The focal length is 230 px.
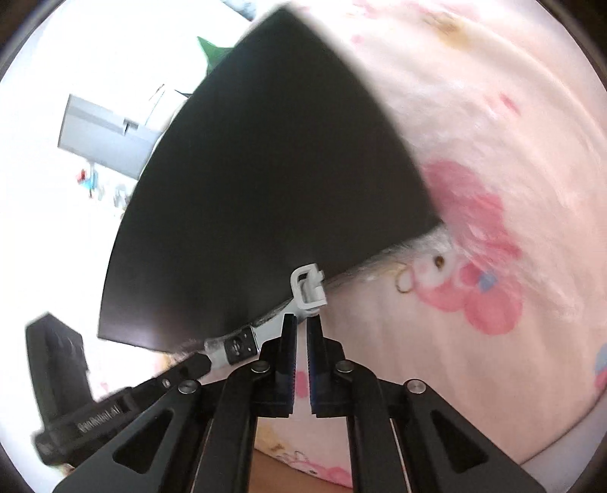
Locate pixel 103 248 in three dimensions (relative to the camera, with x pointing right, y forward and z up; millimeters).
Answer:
(-2146, 1868, 115)

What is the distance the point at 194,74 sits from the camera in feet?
4.27

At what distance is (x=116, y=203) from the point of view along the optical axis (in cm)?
206.8

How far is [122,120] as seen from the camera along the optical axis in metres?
1.66

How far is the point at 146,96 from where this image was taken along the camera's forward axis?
4.338 feet

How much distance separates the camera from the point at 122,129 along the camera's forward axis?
1.75m

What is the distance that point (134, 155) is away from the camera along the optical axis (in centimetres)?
209.1

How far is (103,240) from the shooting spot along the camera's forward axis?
6.159 ft

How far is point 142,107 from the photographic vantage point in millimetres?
1414

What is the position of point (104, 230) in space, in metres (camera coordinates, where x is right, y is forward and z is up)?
(-2.210, 1.930, 0.327)

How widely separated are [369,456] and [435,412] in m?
0.03

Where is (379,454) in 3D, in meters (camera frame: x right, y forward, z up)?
(0.019, 0.041, -0.049)

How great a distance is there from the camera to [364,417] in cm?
5.4
